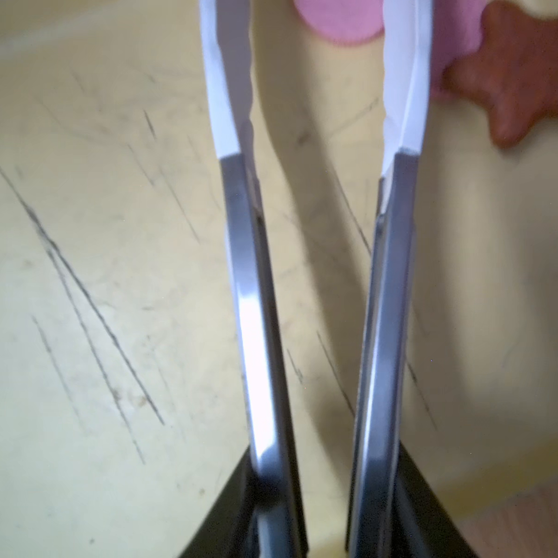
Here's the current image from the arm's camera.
> In the left-right direction, how far is the yellow tray at x=11, y=307 from the fingers? [cm] No need to be exact.
Left: 11 centimetres
> In the left-right direction, how far is the round pink cookie at x=346, y=22 from the fingers? [cm] No need to be exact.
Right: 1 centimetre
> In the left-right direction, how far is the brown star cookie at x=523, y=78 from the fingers? [cm] No need to be exact.
Right: 7 centimetres
> please estimate depth for the brown star cookie at x=523, y=78
[cm] No need to be exact.
Around 11 centimetres
> wrist view, fingers at the round pink cookie at x=346, y=22, up or down?
Up
> Seen from my wrist camera, is the brown star cookie at x=523, y=78 above or below my line, and how far? [cm] No need to be exact.
Up: 10 centimetres
> If the end effector travels 17 centimetres straight along where it's pointed, does it stop short of the round pink cookie at x=346, y=22?
No
